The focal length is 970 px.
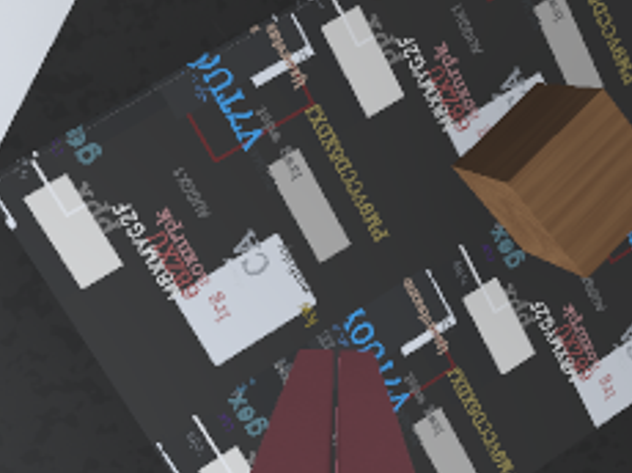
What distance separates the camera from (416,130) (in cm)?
25.9

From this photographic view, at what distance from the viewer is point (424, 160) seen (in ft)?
0.857

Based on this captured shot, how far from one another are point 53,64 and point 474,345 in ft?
0.453

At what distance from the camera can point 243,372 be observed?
0.259 m

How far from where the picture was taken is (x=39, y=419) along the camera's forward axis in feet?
0.883

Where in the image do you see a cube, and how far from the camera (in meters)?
[567,174], 0.236 meters

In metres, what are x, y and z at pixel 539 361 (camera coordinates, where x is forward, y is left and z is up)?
(0.283, -0.065, -0.036)

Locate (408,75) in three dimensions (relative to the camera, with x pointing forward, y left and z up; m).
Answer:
(0.255, -0.024, 0.043)

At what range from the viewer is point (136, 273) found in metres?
0.246

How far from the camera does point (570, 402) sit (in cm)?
28.8

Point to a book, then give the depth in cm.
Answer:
(380, 218), 26.1 cm

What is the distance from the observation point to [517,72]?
0.264m

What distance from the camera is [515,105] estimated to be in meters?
0.264
